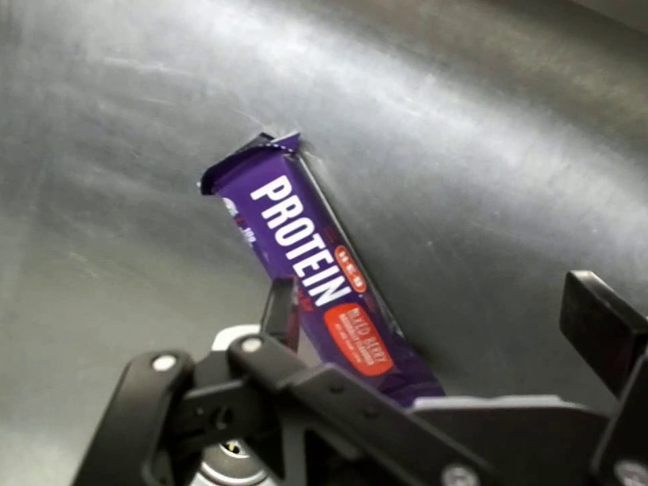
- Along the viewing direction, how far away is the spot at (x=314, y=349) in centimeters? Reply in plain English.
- The spot at (x=314, y=349) lies at roughly 23.7 cm from the camera.
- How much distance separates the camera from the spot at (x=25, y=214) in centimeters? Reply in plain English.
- Seen from the camera, the spot at (x=25, y=214) lies at a depth of 24.0 cm.
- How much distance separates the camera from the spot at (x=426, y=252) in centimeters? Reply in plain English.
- From where the picture was taken, the spot at (x=426, y=252) is about 22.0 cm away.
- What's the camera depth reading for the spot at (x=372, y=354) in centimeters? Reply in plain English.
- The spot at (x=372, y=354) lies at roughly 21.5 cm from the camera.
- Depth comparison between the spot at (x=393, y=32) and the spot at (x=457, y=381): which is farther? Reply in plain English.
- Checking the spot at (x=393, y=32) against the spot at (x=457, y=381), the farther from the camera turns out to be the spot at (x=457, y=381).
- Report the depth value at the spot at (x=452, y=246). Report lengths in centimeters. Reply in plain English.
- From the viewpoint of this photo, the spot at (x=452, y=246) is 21.7 cm away.
